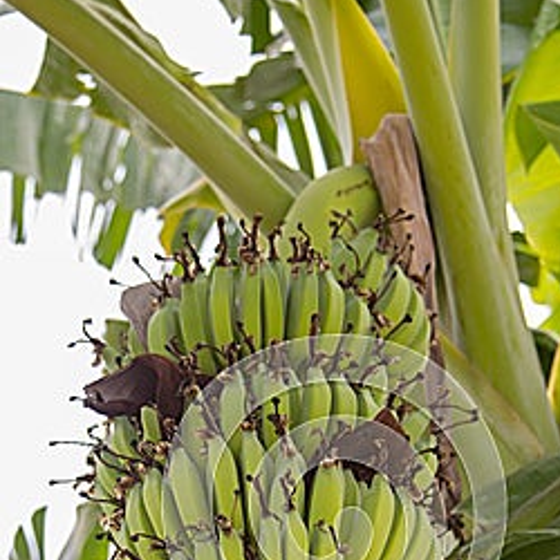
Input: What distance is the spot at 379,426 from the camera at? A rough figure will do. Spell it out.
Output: two hundred twenty-two centimetres
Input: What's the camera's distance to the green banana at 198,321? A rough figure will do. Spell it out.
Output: two hundred thirty-three centimetres
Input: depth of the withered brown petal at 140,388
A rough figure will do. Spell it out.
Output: two hundred twenty-eight centimetres
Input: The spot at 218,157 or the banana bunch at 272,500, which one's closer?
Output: the banana bunch at 272,500
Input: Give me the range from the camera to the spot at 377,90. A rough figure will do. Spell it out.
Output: three hundred fourteen centimetres
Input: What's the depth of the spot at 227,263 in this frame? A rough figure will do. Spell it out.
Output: two hundred thirty-eight centimetres
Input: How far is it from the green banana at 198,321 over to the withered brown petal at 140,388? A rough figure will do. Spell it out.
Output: eleven centimetres
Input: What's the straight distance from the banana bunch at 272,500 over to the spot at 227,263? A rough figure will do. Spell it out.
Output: thirty-seven centimetres
